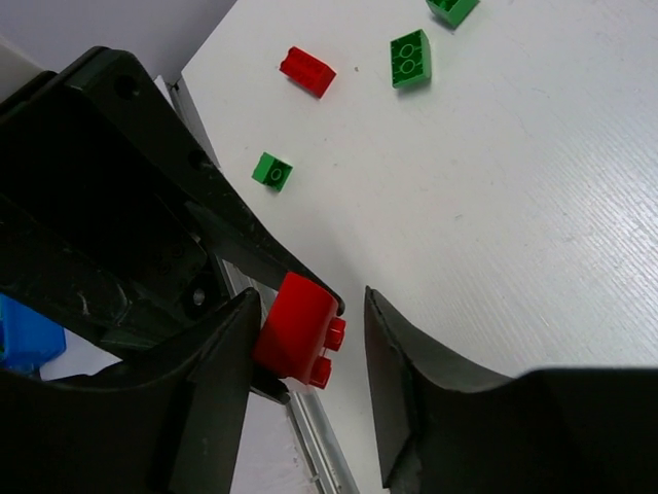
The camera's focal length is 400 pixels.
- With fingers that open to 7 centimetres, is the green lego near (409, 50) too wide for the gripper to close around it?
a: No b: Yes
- a
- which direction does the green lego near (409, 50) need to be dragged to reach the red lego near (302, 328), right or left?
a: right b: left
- b
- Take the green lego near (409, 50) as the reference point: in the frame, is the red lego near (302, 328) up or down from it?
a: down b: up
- a
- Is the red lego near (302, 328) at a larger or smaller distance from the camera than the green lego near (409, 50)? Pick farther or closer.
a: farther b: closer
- b
